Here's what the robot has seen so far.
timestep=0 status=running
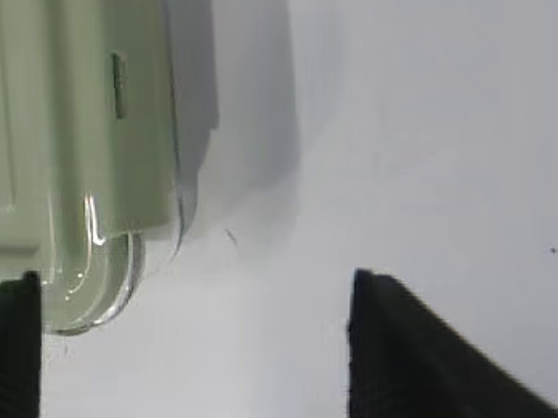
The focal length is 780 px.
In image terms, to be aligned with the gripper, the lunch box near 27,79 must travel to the right.
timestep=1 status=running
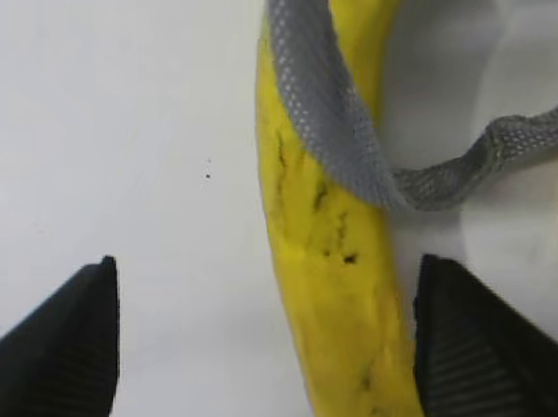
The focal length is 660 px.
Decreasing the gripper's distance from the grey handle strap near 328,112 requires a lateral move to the right.
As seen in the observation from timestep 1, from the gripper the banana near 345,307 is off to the right.
